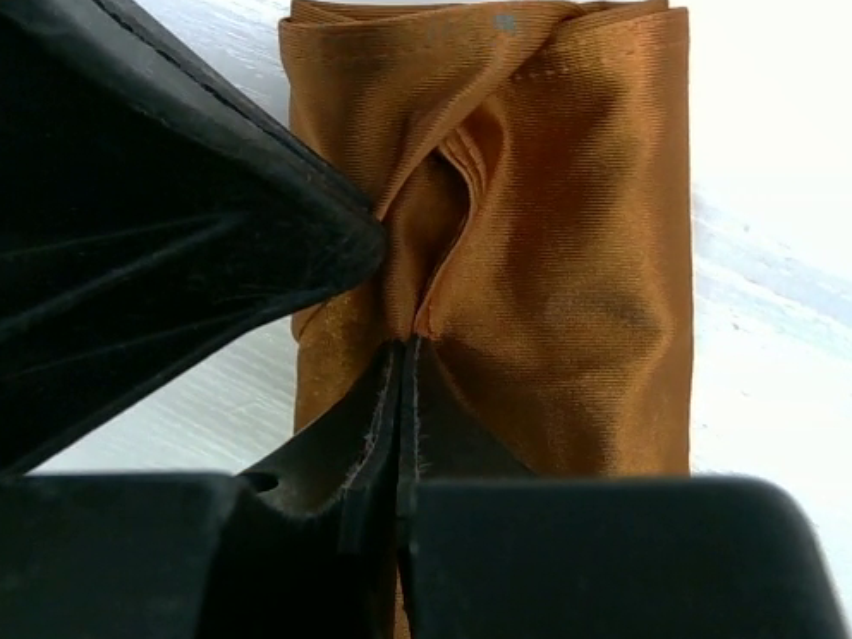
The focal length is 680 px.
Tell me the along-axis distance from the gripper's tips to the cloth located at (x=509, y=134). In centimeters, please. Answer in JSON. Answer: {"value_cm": 3.1}
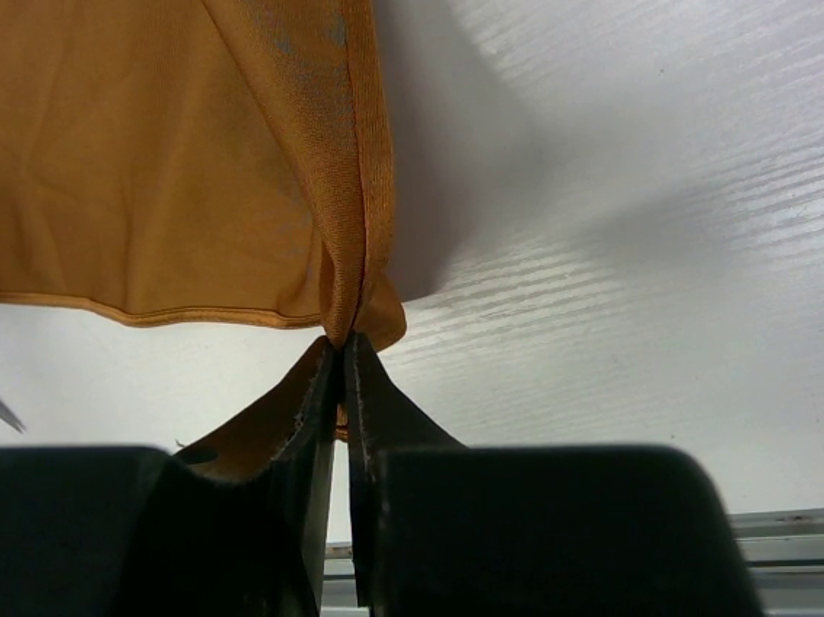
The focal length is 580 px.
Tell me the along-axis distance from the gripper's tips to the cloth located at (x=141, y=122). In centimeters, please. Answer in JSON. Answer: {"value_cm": 12.9}
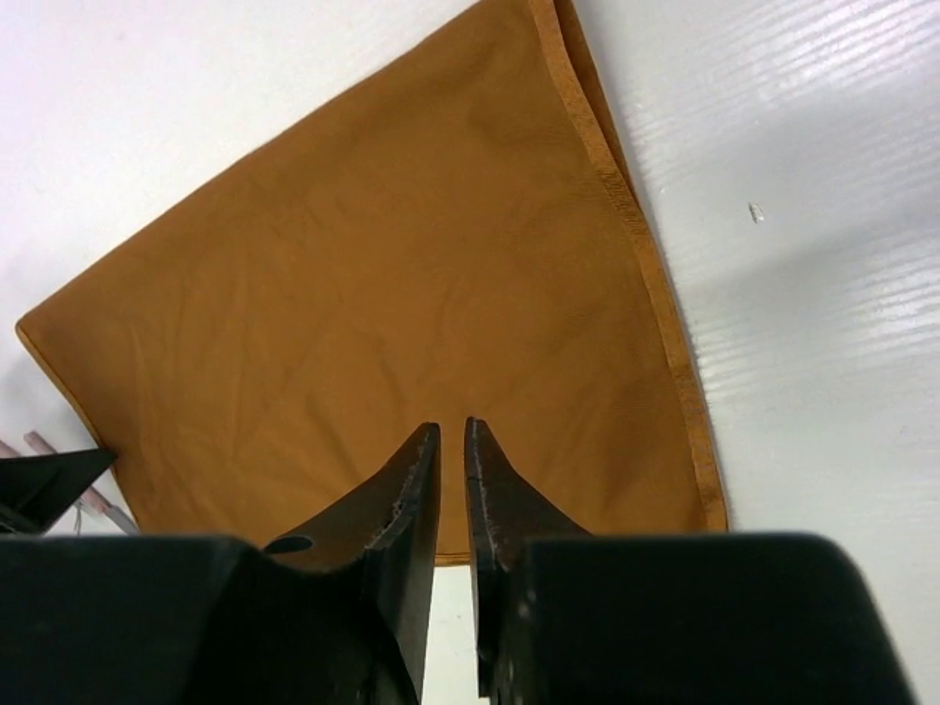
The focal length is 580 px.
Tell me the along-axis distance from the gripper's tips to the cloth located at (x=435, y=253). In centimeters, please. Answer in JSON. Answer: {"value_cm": 12.2}
